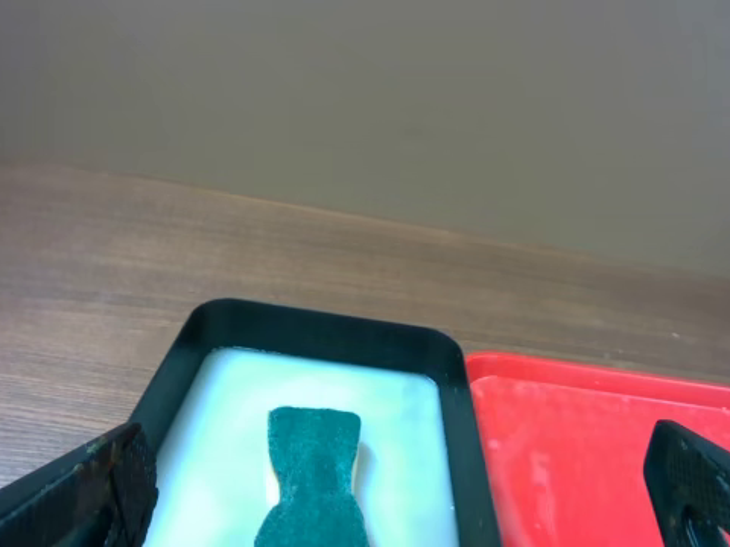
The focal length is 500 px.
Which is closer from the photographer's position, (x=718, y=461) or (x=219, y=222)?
(x=718, y=461)

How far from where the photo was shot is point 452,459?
299mm

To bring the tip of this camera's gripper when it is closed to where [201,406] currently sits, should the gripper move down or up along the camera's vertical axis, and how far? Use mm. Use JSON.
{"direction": "down", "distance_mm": 49}

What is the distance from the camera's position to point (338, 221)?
0.594 meters

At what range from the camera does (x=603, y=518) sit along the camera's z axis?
0.285 meters

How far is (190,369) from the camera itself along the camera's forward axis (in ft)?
1.082

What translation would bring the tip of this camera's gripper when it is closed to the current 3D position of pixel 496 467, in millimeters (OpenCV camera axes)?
(78, 89, 213)

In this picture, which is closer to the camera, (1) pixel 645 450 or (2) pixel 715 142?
(1) pixel 645 450

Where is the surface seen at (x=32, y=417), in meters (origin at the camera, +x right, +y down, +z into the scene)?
(-0.191, 0.083, 0.296)

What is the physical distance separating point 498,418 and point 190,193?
435mm

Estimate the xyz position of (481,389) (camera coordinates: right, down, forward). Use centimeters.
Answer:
(8.8, 8.8, 36.7)

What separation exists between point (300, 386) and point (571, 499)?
0.618 ft

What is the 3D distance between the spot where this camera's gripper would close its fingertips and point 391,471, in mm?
215

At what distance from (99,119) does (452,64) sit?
399 mm

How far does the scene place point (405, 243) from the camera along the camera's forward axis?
0.570m

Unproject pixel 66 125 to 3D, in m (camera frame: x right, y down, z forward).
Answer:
(-0.338, -0.168, 0.581)

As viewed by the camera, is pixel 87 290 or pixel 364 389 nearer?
pixel 364 389

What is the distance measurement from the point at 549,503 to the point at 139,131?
558 millimetres

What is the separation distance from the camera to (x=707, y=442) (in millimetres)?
77

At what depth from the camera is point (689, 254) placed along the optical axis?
632mm

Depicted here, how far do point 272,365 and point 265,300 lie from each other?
88 millimetres

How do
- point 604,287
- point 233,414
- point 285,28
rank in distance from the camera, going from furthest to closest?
point 604,287 → point 285,28 → point 233,414

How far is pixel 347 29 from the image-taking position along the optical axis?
1.681ft

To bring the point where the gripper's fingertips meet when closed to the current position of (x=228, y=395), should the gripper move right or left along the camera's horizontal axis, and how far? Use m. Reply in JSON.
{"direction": "left", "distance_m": 0.094}

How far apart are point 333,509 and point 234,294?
0.239 meters

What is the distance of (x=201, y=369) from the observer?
34.2cm

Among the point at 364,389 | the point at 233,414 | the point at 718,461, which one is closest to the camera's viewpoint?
the point at 718,461
